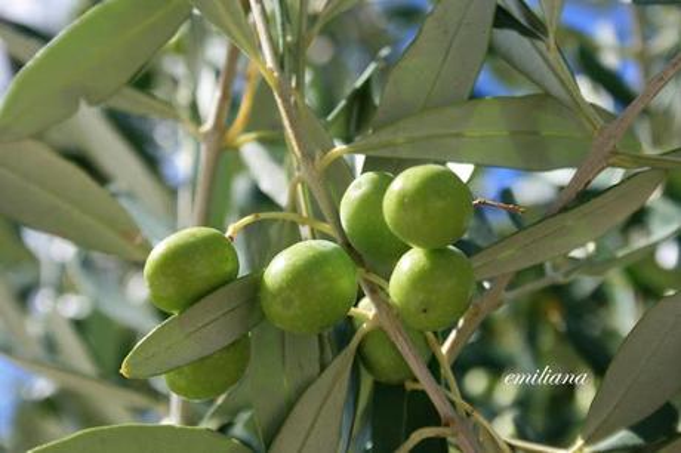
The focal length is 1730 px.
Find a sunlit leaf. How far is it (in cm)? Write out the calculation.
Position in the image: (567, 228)
Edge pixels: (475, 273), (663, 179)
Apparent size = sqrt((663 - 475)**2 + (273 - 179)**2) = 210 px
Physical size ~ 4.3 cm
Distance from the camera = focal length * physical size / apparent size = 1730 * 4.3 / 210 = 35.4 cm
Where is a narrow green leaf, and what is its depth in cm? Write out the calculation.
Position in the image: (490, 133)
Edge pixels: (348, 145), (632, 139)
Apparent size = sqrt((632 - 348)**2 + (145 - 139)**2) = 284 px
Physical size ~ 6.0 cm
Distance from the camera = focal length * physical size / apparent size = 1730 * 6.0 / 284 = 36.5 cm
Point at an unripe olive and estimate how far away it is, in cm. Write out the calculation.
Position in the image: (370, 222)
Edge pixels: (360, 176), (384, 274)
Apparent size = sqrt((384 - 360)**2 + (274 - 176)**2) = 101 px
Physical size ~ 2.0 cm
Distance from the camera = focal length * physical size / apparent size = 1730 * 2.0 / 101 = 34.3 cm
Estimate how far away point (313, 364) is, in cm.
35.1
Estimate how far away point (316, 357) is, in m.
0.352
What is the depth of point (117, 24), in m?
0.385
